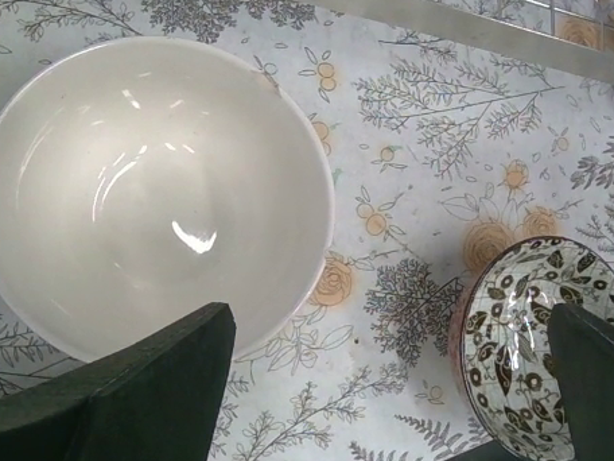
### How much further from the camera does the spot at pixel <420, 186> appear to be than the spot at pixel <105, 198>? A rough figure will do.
about 0.08 m

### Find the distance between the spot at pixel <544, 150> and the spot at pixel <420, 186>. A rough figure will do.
about 0.10 m

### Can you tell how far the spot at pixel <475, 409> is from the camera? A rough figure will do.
about 0.27 m

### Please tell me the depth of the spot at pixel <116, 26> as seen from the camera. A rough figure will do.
about 0.30 m

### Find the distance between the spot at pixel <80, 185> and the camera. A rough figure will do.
about 0.24 m

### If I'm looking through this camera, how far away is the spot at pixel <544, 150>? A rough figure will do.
about 0.37 m

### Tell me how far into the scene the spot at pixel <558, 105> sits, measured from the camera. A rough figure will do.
about 0.37 m

